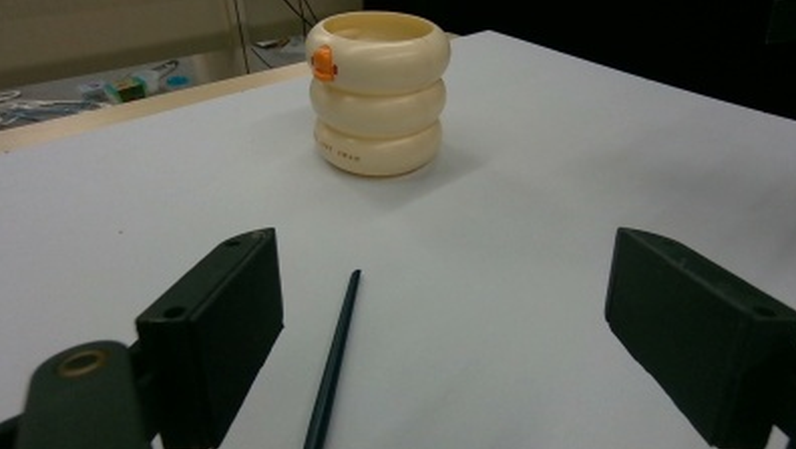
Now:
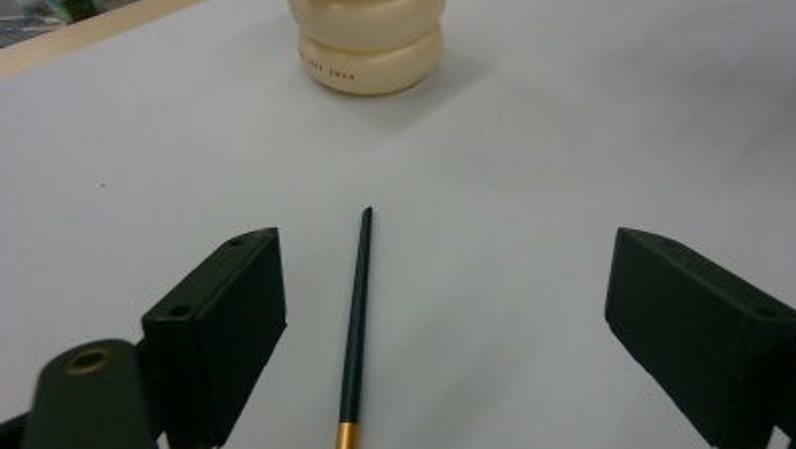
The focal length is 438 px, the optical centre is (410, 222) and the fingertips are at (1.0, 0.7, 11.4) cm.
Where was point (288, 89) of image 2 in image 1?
[300, 167]
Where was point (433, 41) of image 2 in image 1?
[432, 134]
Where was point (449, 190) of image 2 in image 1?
[435, 262]
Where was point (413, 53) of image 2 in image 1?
[414, 143]
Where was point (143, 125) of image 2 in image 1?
[164, 185]
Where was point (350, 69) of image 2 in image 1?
[357, 152]
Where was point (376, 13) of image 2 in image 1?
[384, 107]
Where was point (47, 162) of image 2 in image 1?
[72, 208]
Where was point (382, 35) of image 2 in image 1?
[387, 125]
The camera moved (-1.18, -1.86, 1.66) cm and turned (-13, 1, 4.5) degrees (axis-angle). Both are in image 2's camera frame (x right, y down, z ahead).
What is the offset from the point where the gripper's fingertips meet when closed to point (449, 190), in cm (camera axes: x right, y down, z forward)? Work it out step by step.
Same point in image 1: (435, 262)
Lens distortion: small
Corrected for the turn = (435, 262) rotated by (13, -1, -4.5) degrees = (427, 160)
Disparity in y = 160 - 190 = -30 px
Pixels from centre = 160 - 222 = -62 px
Depth = (focal length · move down - pixels from centre · move ahead) / disparity = (438 · (-1.86) - (-62) · 1.66) / (-30) = (-814.68 - (-102.92)) / (-30) = -711.76 / (-30) = 23.7 cm
Right of the camera = (x - centre x) · depth / focal length = (449 - 410) · 23.7 / 438 = 2.1 cm
Down from the camera = (y - centre y) · depth / focal length = (190 - 222) · 23.7 / 438 = -1.7 cm
From the fingertips = (right, down, depth) - fingertips = (2.1, -1.7, 23.7) - (1.0, 0.7, 11.4) = (1.1, -2.4, 12.3) cm
Between the fingers? no
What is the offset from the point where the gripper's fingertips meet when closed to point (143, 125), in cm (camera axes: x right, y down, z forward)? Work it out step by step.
Same point in image 1: (164, 185)
Lens distortion: small
Corrected for the turn = (164, 185) rotated by (13, -1, -4.5) degrees = (137, 102)
Disparity in y = 102 - 125 = -23 px
Pixels from centre = 102 - 222 = -120 px
Depth = (focal length · move down - pixels from centre · move ahead) / disparity = (438 · (-1.86) - (-120) · 1.66) / (-23) = (-814.68 - (-199.2)) / (-23) = -615.48 / (-23) = 26.8 cm
Right of the camera ≈ -16.5 cm
Down from the camera ≈ -5.9 cm
From the fingertips = (right, down, depth) - fingertips = (-16.5, -5.9, 26.8) - (1.0, 0.7, 11.4) = (-17.5, -6.6, 15.4) cm
Between the fingers? no
